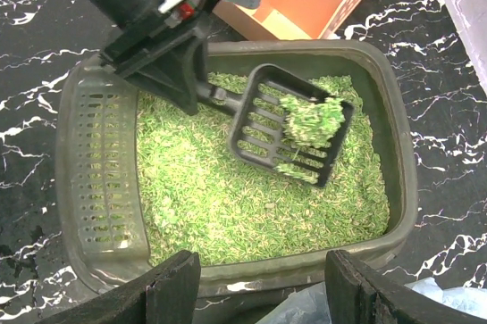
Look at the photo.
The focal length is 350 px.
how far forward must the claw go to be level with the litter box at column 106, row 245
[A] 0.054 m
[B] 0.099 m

[B] 0.099 m

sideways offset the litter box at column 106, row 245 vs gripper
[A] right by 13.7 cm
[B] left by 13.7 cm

[B] left by 13.7 cm

